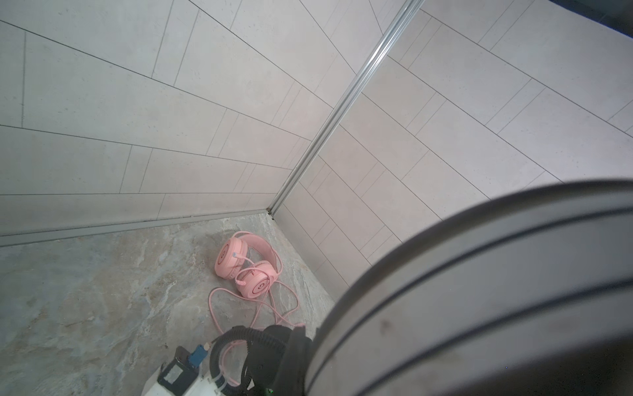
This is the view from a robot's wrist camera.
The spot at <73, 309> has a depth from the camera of 37.0 cm.
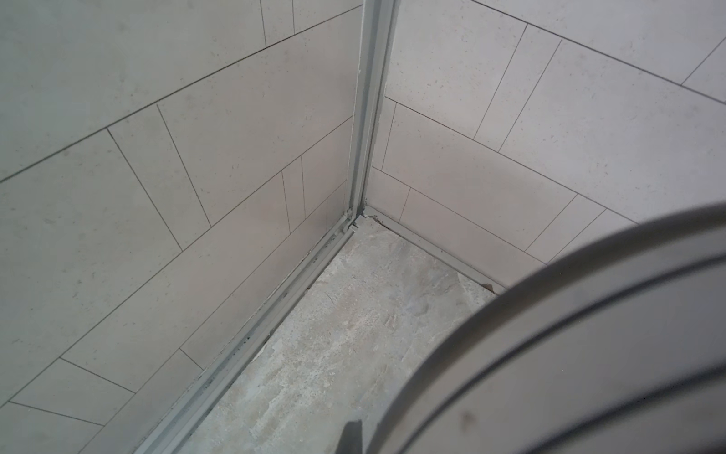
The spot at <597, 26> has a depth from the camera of 30.9 cm.
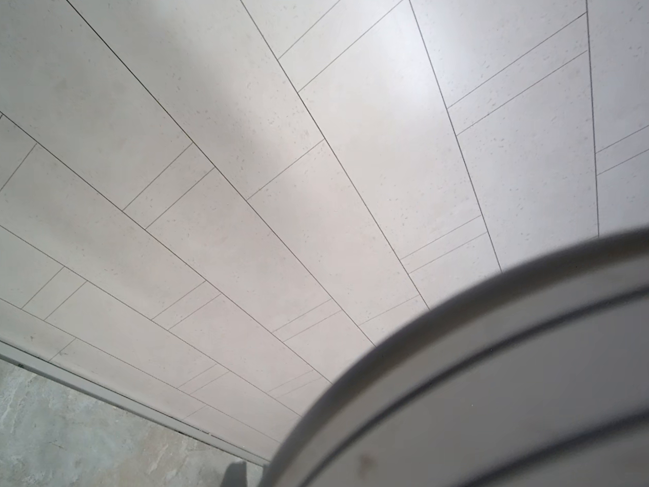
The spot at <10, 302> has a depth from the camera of 43.5 cm.
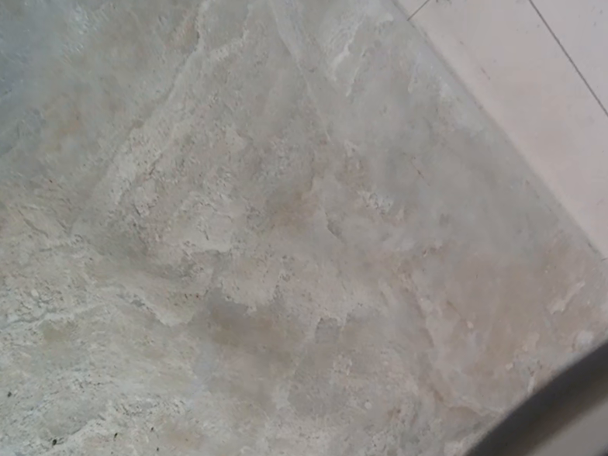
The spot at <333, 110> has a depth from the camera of 37.9 cm.
